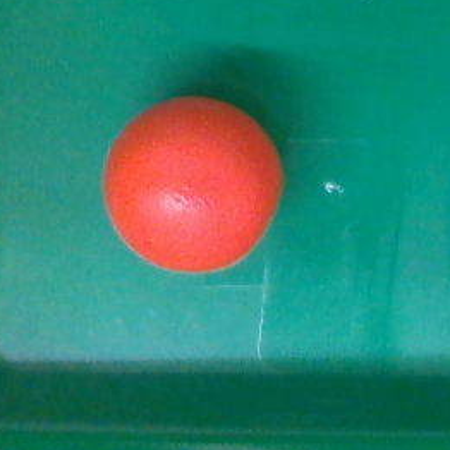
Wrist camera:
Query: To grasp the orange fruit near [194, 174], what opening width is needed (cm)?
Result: Looks like 7.0 centimetres.
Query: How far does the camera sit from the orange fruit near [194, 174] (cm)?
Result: 40.8 centimetres, roughly.
